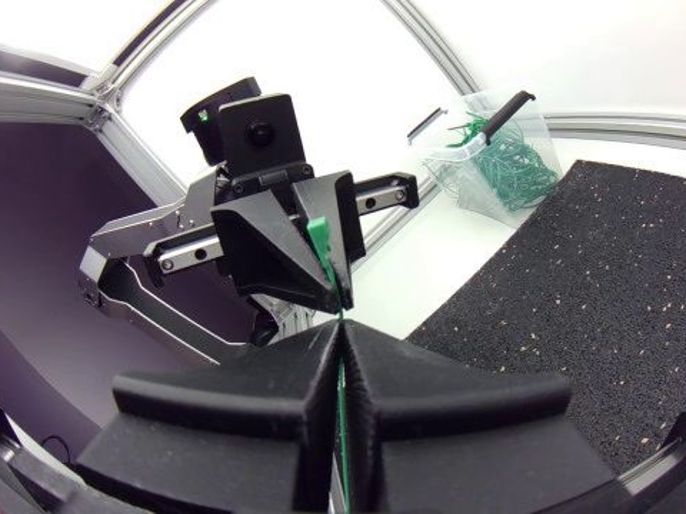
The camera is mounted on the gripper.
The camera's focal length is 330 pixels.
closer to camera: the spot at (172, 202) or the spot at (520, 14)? the spot at (520, 14)
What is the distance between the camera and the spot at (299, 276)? 114 millimetres
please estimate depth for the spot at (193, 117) 213 millimetres
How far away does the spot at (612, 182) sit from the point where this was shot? 340 millimetres
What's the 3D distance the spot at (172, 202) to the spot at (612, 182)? 872 millimetres
